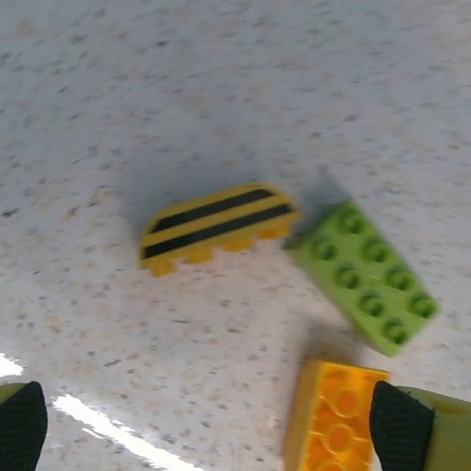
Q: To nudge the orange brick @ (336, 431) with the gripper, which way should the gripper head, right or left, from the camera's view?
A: right
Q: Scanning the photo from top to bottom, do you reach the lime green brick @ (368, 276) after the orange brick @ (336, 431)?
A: no
